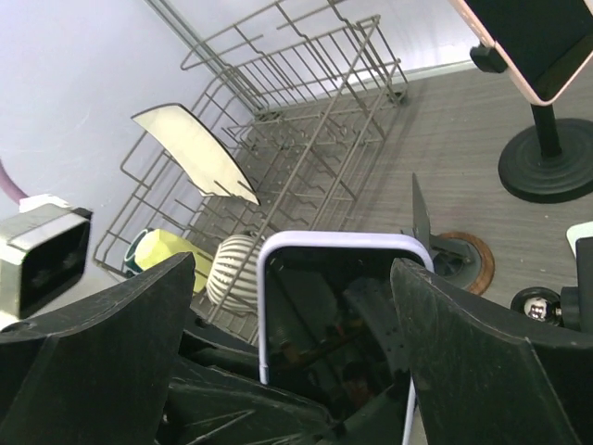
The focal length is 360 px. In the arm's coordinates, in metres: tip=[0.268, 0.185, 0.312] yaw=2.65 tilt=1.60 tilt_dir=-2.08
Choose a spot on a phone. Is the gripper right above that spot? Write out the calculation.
Phone: at (332, 345)
Going straight down, the gripper lands at: (301, 274)
Offset right in the picture ≈ -0.007 m, after correcting for the viewing angle (in raw pixels, the point is right of the landing spot)
Offset up in the picture ≈ -0.016 m
Picture right, in the arm's axes = (cos(yaw), sin(yaw)) = (cos(2.65), sin(2.65)) = (-0.882, 0.472)
Picture up, in the arm's axes = (-sin(yaw), cos(yaw)) = (-0.472, -0.882)
Move = offset right × picture right + offset up × picture up = -0.007 × (-0.882, 0.472) + (-0.016) × (-0.472, -0.882) = (0.014, 0.011) m
Target = tip + move = (0.268, 0.185) + (0.014, 0.011) = (0.282, 0.196) m
Length of the move = √(0.014² + 0.011²) = 0.018 m
Lined up (within 0.02 m)? 0.018 < 0.02, so yes
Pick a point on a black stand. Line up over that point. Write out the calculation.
Black stand: at (547, 162)
Going straight down, the gripper lands at: (301, 274)
Offset right in the picture ≈ 0.152 m
Offset up in the picture ≈ 0.229 m
Picture right, in the arm's axes = (cos(yaw), sin(yaw)) = (cos(2.65), sin(2.65)) = (-0.882, 0.472)
Picture up, in the arm's axes = (-sin(yaw), cos(yaw)) = (-0.472, -0.882)
Move = offset right × picture right + offset up × picture up = 0.152 × (-0.882, 0.472) + 0.229 × (-0.472, -0.882) = (-0.242, -0.130) m
Target = tip + move = (0.268, 0.185) + (-0.242, -0.130) = (0.026, 0.055) m
Length of the move = √((-0.242)² + (-0.130)²) = 0.275 m
Lined up already (within 0.02 m)? 0.275 ≥ 0.02, so no
